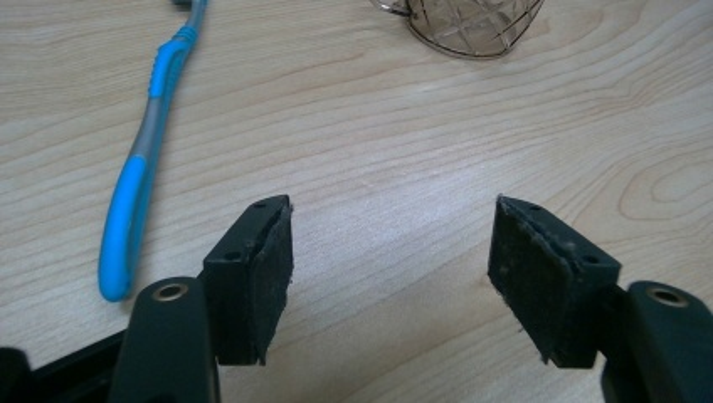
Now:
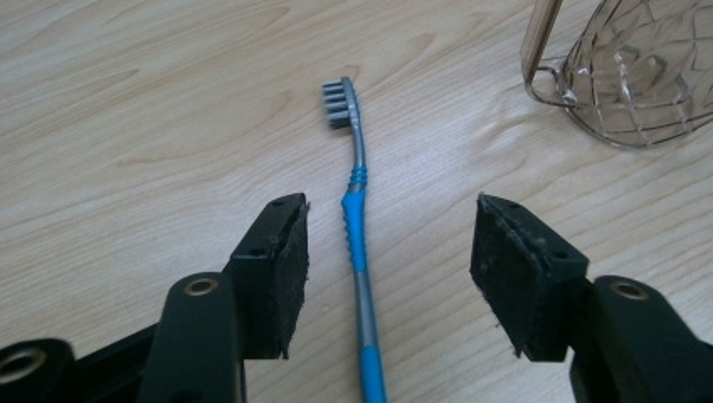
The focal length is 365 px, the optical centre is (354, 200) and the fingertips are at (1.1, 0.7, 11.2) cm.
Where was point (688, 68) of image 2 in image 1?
out of view
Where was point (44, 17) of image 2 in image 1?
out of view
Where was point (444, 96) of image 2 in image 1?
[297, 4]
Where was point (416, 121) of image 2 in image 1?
[264, 16]
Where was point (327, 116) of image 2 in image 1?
[175, 1]
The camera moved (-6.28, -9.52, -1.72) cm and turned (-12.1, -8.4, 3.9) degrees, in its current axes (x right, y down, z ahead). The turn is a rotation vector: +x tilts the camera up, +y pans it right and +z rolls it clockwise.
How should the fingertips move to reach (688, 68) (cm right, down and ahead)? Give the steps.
Same point in image 1: out of view, so can't triangulate
Estimated depth: about 13.8 cm
Right of the camera = (x - centre x) * depth / focal length = (688 - 354) * 13.8 / 365 = 12.6 cm
Down from the camera = (y - centre y) * depth / focal length = (68 - 200) * 13.8 / 365 = -5.0 cm
From the fingertips = (right, down, depth) - fingertips = (12.6, -5.0, 13.8) - (1.1, 0.7, 11.2) = (11.5, -5.7, 2.6) cm
Between the fingers? no
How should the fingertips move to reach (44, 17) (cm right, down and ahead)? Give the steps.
Same point in image 1: out of view, so can't triangulate
Estimated depth: about 23.0 cm
Right of the camera: about -19.7 cm
Down from the camera: about -11.7 cm
From the fingertips = (right, down, depth) - fingertips = (-19.7, -11.7, 23.0) - (1.1, 0.7, 11.2) = (-20.8, -12.4, 11.8) cm
Between the fingers? no
